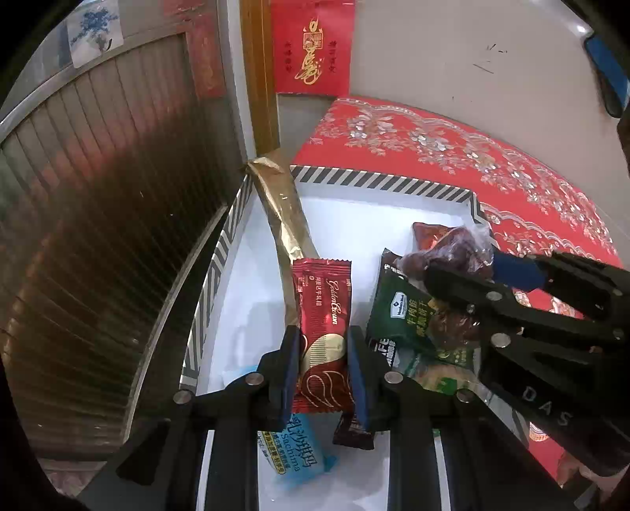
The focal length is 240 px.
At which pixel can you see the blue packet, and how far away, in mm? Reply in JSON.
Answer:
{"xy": [293, 448], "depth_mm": 103}

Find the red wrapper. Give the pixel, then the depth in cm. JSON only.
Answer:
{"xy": [322, 334], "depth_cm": 11.8}

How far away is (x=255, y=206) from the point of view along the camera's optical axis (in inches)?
8.46

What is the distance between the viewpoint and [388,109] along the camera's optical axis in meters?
0.392

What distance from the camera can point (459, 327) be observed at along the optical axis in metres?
0.123

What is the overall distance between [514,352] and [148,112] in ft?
1.386

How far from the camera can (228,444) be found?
0.158 feet

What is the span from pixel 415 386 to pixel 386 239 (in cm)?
15.2

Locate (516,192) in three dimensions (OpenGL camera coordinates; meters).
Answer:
(0.316, 0.126, -0.282)

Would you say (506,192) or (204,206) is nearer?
(506,192)

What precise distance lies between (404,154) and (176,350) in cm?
53.4

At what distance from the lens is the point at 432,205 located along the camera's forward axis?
220 mm

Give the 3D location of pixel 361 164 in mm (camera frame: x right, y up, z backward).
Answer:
(50, 129, -272)

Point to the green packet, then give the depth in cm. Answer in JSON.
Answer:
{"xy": [405, 314], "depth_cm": 15.2}

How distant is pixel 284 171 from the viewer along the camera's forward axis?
179 mm

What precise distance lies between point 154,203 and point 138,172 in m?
0.064

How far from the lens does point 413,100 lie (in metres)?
0.411

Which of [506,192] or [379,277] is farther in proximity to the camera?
[506,192]

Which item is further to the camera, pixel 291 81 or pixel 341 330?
pixel 291 81

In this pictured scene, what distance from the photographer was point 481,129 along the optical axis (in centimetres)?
40.6

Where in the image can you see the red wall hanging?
(310, 47)
